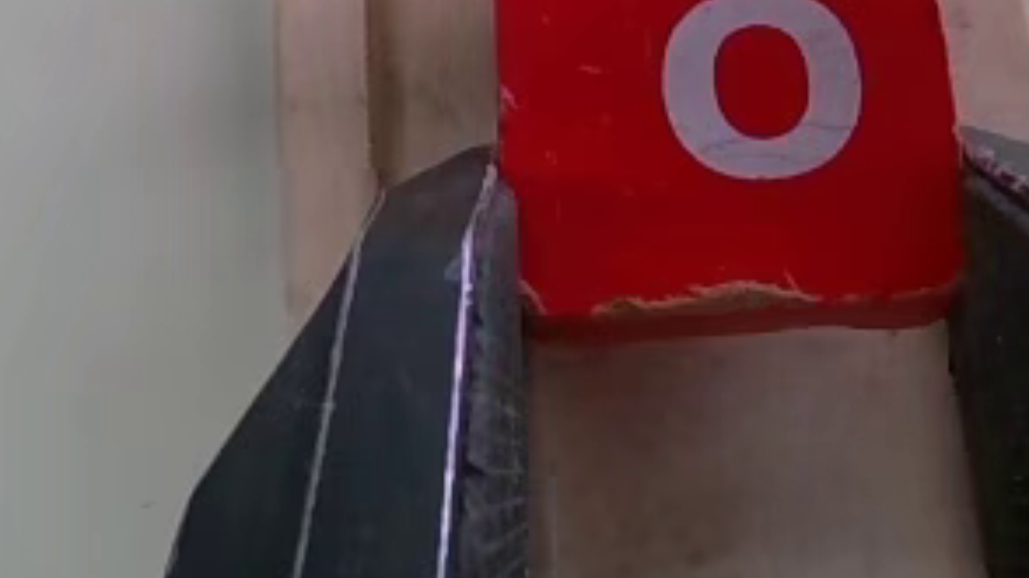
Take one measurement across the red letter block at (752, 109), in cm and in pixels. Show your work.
Real span ≈ 3.0 cm
Opposite edges: (500, 119), (955, 101)
Apparent span = √((955 - 500)² + (119 - 101)²) = 455 px
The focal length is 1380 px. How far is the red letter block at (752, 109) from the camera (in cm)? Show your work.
Distance from the camera = focal length · real span / apparent span = 1380 · 3.0 / 455 = 9.1 cm
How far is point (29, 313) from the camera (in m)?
0.102
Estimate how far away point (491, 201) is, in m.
0.088
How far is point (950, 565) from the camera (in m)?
0.093
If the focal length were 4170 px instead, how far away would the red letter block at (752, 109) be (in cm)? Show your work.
Distance from the camera = focal length · real span / apparent span = 4170 · 3.0 / 455 = 27.5 cm
